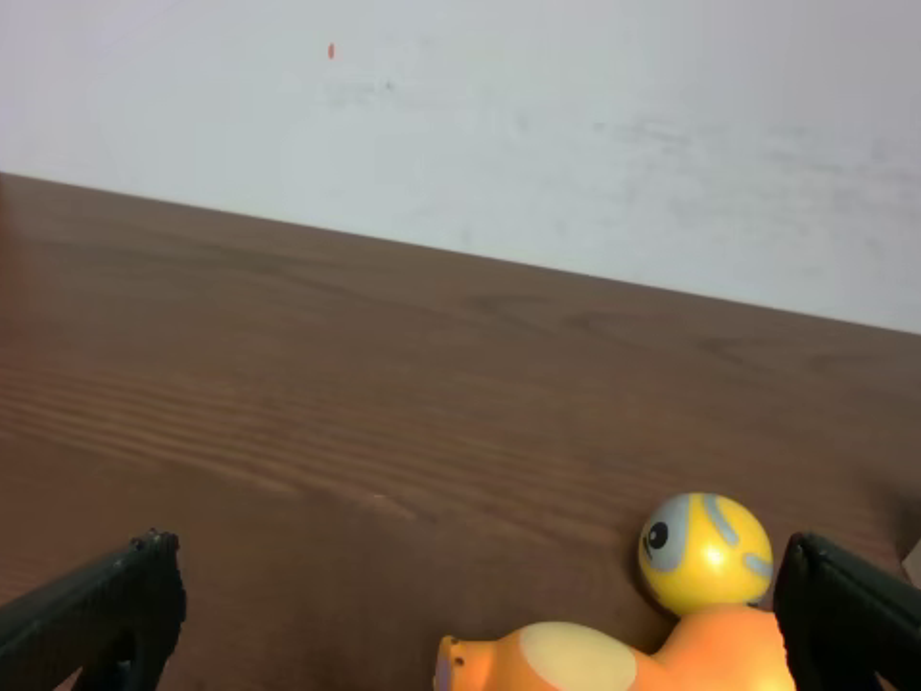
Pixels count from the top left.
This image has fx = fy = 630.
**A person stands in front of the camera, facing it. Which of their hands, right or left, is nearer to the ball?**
Left

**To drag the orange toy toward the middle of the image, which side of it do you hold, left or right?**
Left

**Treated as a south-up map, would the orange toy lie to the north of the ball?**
Yes

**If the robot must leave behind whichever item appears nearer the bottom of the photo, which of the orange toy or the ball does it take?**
The ball

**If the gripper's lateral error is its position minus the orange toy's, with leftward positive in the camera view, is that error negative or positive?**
Positive

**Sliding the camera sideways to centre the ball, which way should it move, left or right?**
Right

